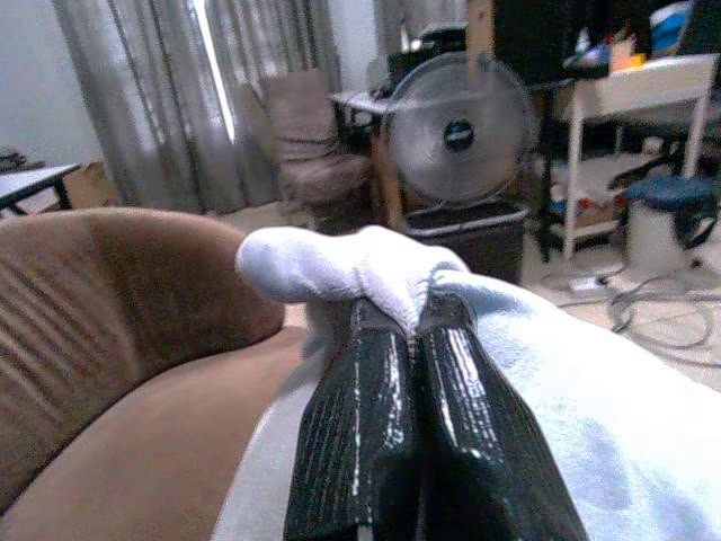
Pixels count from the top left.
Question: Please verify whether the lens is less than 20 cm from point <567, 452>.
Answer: Yes.

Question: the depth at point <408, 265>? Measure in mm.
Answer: The camera is 98 mm from point <408, 265>.

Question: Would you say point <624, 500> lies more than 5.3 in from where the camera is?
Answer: No.

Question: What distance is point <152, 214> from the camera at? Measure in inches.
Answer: 35.9 in, roughly.

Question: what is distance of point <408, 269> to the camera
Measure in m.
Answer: It's about 0.097 m away.

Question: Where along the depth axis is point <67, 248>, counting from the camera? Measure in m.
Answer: That's 0.837 m.

